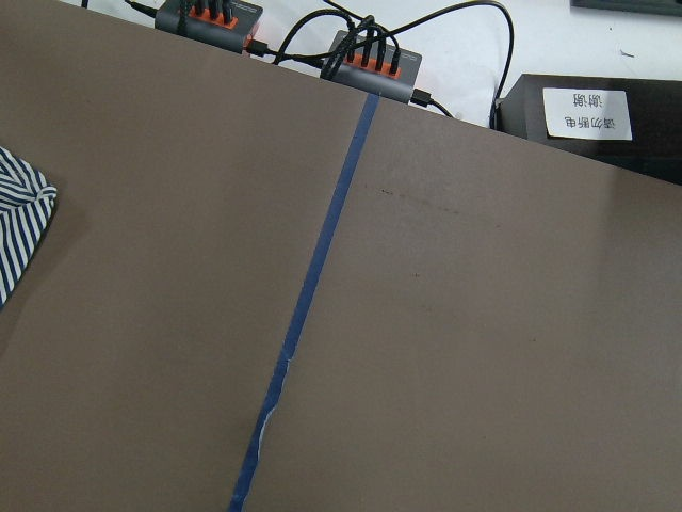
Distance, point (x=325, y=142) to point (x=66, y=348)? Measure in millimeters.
The straight-line distance between point (x=325, y=142) and point (x=66, y=348) is 246 millimeters.
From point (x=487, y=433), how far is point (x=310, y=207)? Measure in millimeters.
As the crow flies, point (x=487, y=433) to point (x=310, y=207) is 213 millimeters.
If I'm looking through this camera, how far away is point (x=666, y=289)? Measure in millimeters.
The distance between the camera and point (x=666, y=289) comes out to 387 millimeters.
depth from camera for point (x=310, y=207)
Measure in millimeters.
As far as I can tell, point (x=310, y=207) is 385 millimeters from the camera.
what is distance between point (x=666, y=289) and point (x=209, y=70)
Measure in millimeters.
In the real scene, point (x=666, y=289) and point (x=209, y=70) are separated by 407 millimeters, point to point.
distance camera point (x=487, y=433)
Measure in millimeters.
Looking through the camera, point (x=487, y=433) is about 356 millimeters away.
